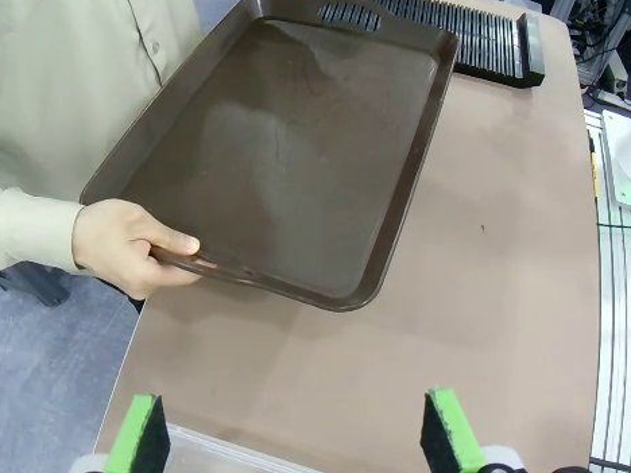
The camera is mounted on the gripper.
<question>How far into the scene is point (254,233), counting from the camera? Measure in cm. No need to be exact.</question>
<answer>Roughly 48 cm from the viewpoint.</answer>
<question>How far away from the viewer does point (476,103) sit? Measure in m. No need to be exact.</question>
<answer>About 0.75 m from the camera.</answer>
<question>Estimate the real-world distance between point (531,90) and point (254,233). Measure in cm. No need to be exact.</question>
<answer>About 59 cm.</answer>
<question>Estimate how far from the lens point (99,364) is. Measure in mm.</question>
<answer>Around 1406 mm.</answer>
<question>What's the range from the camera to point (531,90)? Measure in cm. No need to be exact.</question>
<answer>Maybe 77 cm.</answer>
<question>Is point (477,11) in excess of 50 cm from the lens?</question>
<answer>yep</answer>
